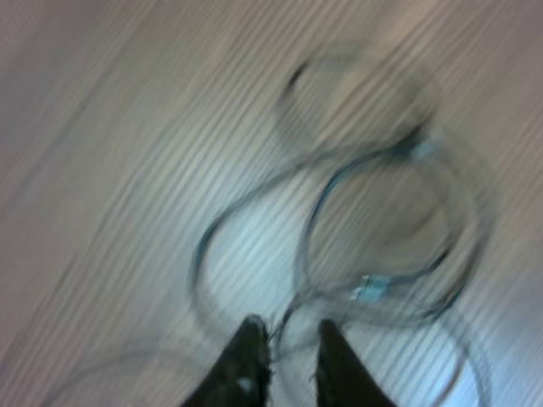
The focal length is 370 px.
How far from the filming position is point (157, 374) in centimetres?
36.2

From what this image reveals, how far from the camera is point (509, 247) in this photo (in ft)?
1.097

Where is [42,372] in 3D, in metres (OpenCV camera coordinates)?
(-0.223, 0.165, 0.373)

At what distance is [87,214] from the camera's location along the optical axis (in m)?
0.374

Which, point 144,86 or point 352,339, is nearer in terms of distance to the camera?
point 352,339

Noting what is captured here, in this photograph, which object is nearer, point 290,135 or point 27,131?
point 290,135

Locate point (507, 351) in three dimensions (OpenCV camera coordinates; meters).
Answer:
(0.224, 0.141, 0.332)

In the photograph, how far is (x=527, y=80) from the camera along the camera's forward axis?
13.31 inches

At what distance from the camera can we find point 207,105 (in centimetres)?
36.7

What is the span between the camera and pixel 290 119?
35.9cm

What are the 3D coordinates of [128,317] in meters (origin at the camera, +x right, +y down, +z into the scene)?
(-0.138, 0.111, 0.367)

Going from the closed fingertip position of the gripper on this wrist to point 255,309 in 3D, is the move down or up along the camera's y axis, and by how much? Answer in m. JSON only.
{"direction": "down", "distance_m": 0.067}

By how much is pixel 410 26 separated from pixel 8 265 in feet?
1.518

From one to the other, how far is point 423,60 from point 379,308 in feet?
0.804

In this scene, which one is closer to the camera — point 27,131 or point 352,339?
point 352,339

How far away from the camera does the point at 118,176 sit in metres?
0.373

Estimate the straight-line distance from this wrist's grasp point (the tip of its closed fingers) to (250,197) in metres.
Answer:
0.269

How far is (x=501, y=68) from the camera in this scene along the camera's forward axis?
0.341 metres

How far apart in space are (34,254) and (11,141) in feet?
0.381

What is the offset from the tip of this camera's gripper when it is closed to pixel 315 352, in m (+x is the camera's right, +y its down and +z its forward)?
(0.035, 0.108, 0.254)

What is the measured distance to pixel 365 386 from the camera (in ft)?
0.200

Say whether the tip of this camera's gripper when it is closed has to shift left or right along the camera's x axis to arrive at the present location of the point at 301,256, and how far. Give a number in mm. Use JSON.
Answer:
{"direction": "right", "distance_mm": 23}

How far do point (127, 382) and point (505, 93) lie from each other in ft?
1.519

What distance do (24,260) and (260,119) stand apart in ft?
0.895

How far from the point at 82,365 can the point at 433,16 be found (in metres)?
0.487
